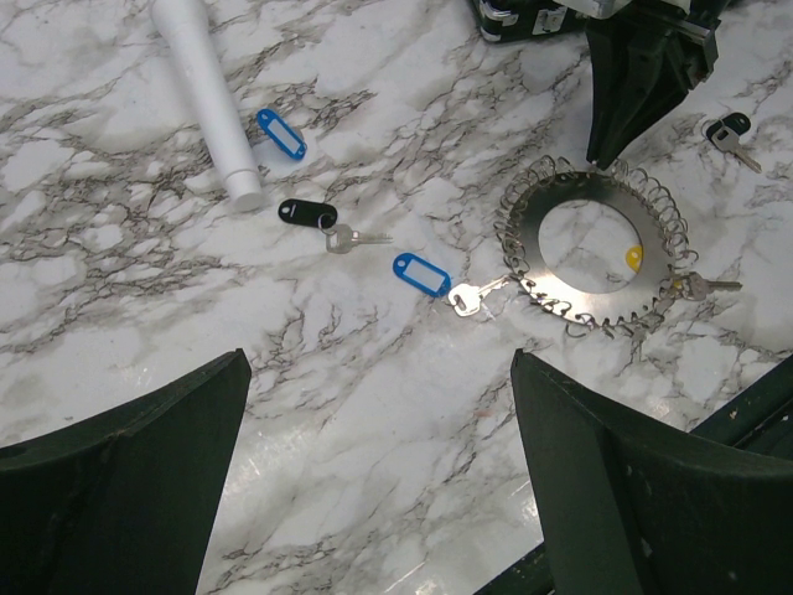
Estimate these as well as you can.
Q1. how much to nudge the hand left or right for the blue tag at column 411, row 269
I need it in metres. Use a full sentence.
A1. The lateral move that lines the hand up with the blue tag at column 411, row 269 is 0.016 metres right.

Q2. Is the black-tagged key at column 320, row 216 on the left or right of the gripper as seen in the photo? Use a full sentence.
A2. Relative to the end effector, the black-tagged key at column 320, row 216 falls on the left.

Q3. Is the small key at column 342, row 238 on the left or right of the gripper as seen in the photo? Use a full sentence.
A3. With respect to the fingers, the small key at column 342, row 238 is located on the left.

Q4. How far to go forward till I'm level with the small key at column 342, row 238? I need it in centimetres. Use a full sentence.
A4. Depth-wise, along the approach, the small key at column 342, row 238 lies in front of the fingers by 20.7 centimetres.

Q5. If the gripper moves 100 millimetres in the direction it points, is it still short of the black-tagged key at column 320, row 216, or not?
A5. Yep

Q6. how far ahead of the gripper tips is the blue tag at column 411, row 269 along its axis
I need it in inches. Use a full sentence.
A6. Measured along the approach axis, the fingertips are short of the blue tag at column 411, row 269 by 7.2 inches.

